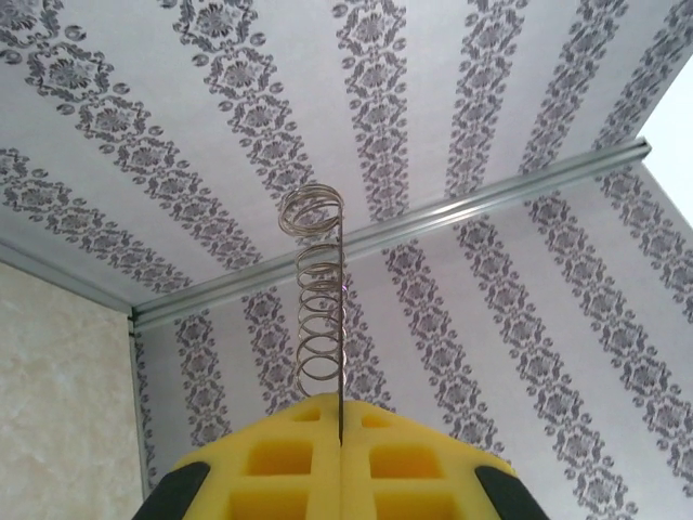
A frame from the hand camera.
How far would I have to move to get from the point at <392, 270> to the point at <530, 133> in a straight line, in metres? It comes to 0.310 metres.
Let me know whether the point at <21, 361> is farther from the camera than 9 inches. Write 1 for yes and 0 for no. 1
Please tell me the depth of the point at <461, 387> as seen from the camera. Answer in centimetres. Its depth is about 66.9 centimetres.
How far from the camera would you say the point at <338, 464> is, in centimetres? That's 6.5 centimetres.
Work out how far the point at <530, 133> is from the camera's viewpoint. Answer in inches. I'd say 25.8 inches.
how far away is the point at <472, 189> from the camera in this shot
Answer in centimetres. I'd estimate 75.4 centimetres.
